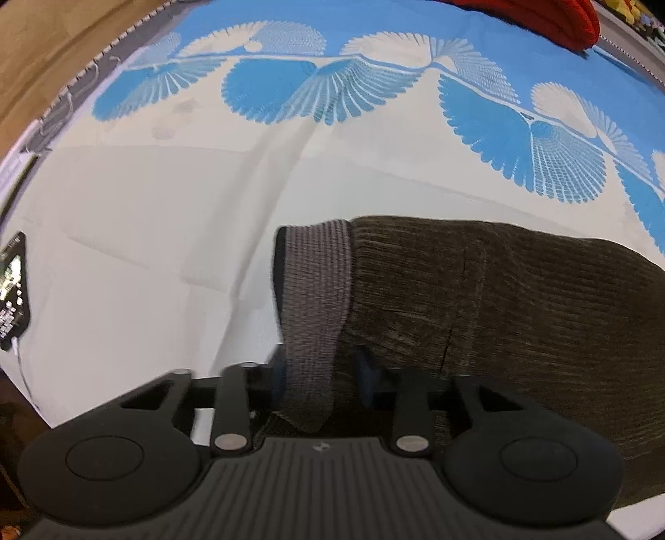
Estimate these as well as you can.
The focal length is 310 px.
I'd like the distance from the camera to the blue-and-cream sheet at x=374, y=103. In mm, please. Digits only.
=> 322
